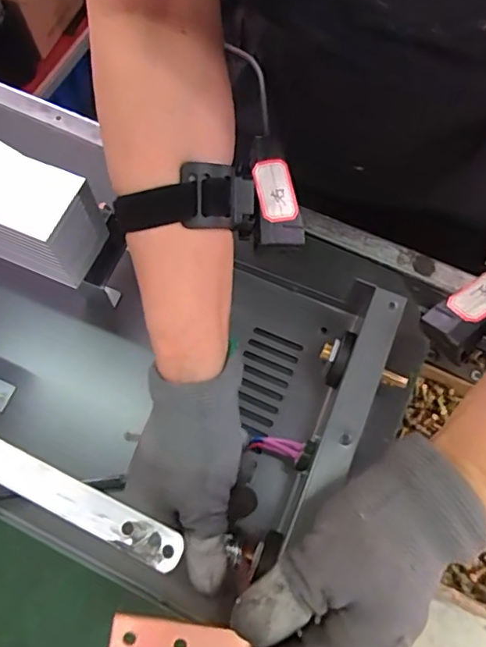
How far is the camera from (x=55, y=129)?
0.515 meters

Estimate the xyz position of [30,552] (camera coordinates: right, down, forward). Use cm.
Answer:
(-14.5, 15.3, 37.8)

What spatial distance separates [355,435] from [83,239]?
203 mm

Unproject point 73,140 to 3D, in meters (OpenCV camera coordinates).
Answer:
(-0.172, -0.186, 0.521)

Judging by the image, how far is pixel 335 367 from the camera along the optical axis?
1.195 feet

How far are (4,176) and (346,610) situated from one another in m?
0.317

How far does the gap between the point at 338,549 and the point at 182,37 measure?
26.2 centimetres

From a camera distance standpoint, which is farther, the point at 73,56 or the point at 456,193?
the point at 73,56

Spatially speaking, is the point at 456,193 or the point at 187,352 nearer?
the point at 187,352

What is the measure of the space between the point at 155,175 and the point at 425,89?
7.59 inches

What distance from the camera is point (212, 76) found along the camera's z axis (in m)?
0.290

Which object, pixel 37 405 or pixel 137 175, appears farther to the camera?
pixel 37 405

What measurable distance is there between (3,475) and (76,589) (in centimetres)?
14.0

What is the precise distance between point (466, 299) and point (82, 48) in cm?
132.8

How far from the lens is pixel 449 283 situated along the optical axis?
448 mm

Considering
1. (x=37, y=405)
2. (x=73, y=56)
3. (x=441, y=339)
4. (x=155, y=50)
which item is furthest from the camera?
(x=73, y=56)

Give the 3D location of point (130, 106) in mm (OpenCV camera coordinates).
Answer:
(-60, -116, 274)

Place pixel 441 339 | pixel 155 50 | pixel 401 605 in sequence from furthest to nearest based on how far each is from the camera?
pixel 441 339 → pixel 155 50 → pixel 401 605

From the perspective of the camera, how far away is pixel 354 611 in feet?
0.799

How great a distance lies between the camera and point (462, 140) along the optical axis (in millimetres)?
382

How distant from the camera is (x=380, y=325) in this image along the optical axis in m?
0.357

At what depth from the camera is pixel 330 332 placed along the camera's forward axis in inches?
16.48

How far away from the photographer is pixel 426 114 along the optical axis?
0.368 meters
